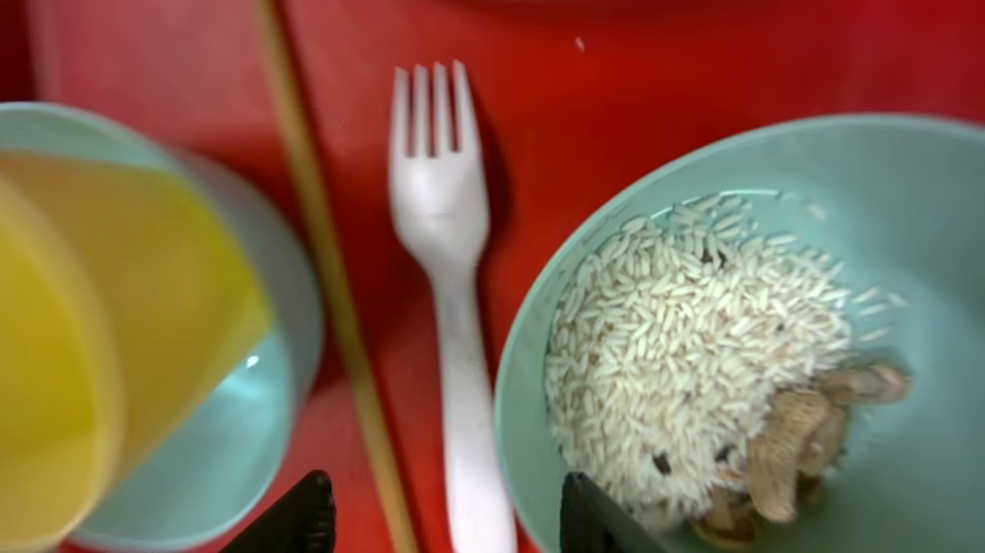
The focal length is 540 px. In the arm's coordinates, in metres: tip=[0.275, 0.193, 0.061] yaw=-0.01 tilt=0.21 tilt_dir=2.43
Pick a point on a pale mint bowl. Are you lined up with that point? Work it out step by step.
Pale mint bowl: at (887, 169)
Spot straight below the gripper: (485, 352)
Offset right in the picture ≈ 0.076 m
Offset up in the picture ≈ 0.056 m
Picture right, in the arm's axes = (cos(yaw), sin(yaw)) = (cos(-0.01), sin(-0.01)) = (1.000, -0.010)
Picture up, in the arm's axes = (-sin(yaw), cos(yaw)) = (0.010, 1.000)
Move = offset right × picture right + offset up × picture up = 0.076 × (1.000, -0.010) + 0.056 × (0.010, 1.000) = (0.077, 0.055) m
Target = tip + move = (0.275, 0.193) + (0.077, 0.055) = (0.352, 0.248) m
Distance to move = √(0.077² + 0.055²) = 0.095 m
Lined up (within 0.02 m)? 0.095 ≥ 0.02, so no
